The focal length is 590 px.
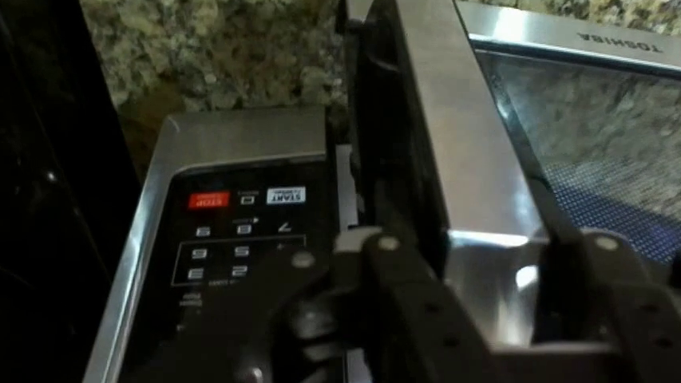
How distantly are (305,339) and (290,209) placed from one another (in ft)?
0.77

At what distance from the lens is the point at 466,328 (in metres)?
0.09

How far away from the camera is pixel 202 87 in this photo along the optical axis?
0.37m

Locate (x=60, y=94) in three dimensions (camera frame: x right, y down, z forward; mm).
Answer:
(-164, -57, 347)

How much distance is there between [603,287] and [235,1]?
276 mm

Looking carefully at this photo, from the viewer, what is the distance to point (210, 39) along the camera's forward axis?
13.55 inches

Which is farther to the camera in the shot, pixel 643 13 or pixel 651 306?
pixel 643 13

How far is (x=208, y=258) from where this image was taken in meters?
0.32

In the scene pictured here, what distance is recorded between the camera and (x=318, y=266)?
0.12 metres

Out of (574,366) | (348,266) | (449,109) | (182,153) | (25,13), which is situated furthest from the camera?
(182,153)

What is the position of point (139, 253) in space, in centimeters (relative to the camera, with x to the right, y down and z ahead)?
(-11.0, 3.4, 32.8)

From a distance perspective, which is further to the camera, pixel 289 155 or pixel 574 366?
pixel 289 155

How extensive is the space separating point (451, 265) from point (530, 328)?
0.087ft

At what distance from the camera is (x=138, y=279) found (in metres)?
0.32

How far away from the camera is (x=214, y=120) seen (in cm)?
38.3

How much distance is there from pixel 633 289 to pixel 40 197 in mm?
369

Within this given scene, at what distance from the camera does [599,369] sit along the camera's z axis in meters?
0.09

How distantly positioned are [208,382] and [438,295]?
1.54 inches

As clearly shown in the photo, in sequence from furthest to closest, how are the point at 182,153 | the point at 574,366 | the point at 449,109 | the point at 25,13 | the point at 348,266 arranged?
the point at 182,153, the point at 25,13, the point at 449,109, the point at 348,266, the point at 574,366

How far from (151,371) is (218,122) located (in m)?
0.30

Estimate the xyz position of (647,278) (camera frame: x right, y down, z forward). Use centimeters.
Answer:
(6.0, 1.7, 11.4)

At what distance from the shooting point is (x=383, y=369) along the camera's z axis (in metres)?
0.09

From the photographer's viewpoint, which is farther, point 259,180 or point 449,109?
point 259,180
